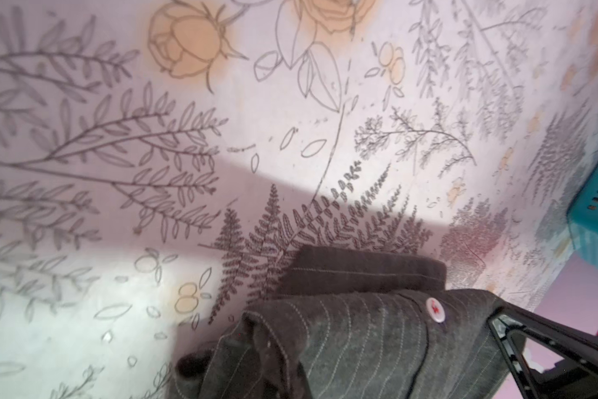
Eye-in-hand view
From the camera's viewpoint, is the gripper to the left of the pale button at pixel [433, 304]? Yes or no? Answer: yes
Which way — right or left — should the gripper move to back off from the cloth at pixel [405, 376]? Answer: left
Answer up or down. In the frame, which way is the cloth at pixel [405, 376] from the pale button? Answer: down
